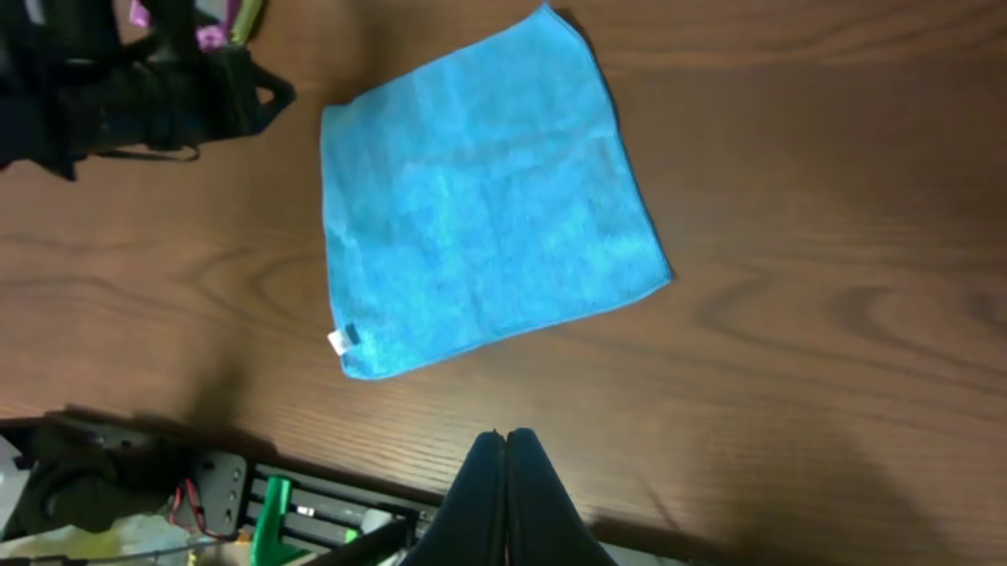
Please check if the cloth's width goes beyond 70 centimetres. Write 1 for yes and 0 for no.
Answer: 0
